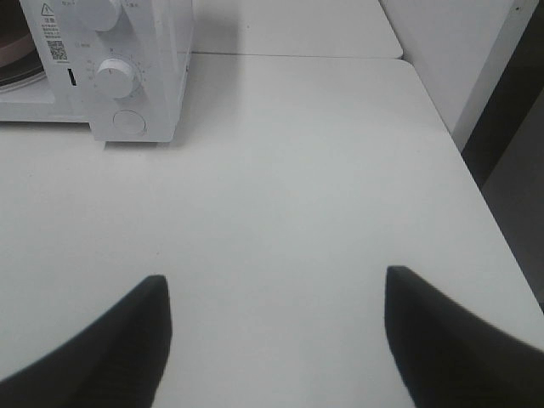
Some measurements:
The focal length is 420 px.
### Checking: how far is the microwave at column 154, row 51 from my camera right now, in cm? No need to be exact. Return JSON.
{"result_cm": 43}

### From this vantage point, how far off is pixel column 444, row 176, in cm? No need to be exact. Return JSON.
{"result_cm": 52}

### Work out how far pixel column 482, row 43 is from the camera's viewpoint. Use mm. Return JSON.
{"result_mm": 524}

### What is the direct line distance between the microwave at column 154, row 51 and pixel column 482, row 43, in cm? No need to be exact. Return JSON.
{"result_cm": 39}

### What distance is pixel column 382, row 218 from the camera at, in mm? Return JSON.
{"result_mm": 464}

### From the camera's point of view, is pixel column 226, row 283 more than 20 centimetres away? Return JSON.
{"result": true}

